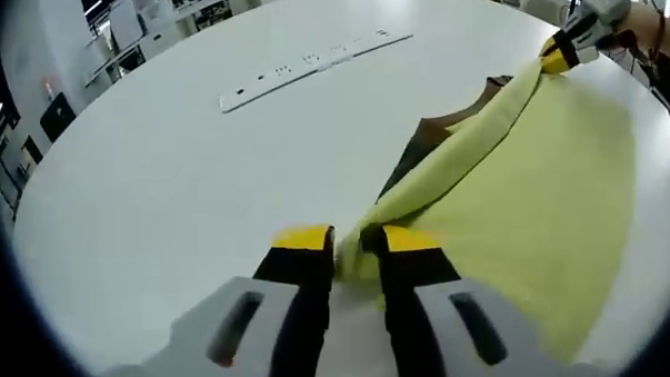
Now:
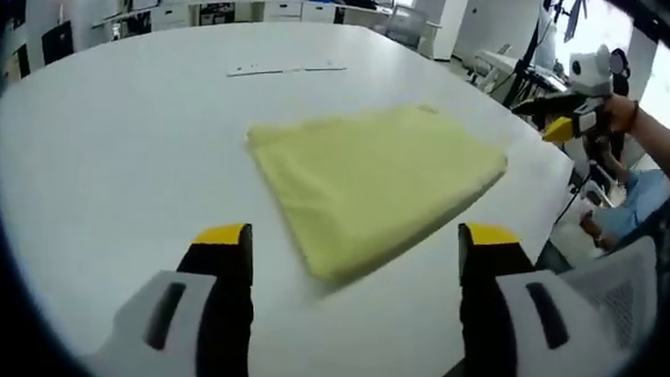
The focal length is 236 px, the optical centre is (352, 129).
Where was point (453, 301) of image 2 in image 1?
out of view
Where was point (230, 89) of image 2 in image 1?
[234, 142]
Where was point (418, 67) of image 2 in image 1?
[485, 11]
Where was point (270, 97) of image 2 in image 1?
[316, 140]
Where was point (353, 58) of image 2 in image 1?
[407, 16]
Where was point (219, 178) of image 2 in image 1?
out of view
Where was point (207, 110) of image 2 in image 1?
[205, 216]
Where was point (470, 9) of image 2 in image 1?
out of view
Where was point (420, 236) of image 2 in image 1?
out of view
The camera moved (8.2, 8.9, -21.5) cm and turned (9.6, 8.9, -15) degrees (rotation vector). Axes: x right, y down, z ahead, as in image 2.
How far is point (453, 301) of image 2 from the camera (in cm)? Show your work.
Same point in image 1: out of view, so can't triangulate
Estimated depth ≈ 16.5 cm
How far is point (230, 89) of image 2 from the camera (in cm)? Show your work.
Same point in image 1: (234, 142)
Lens distortion: too large to triangulate
Estimated depth ≈ 40.7 cm
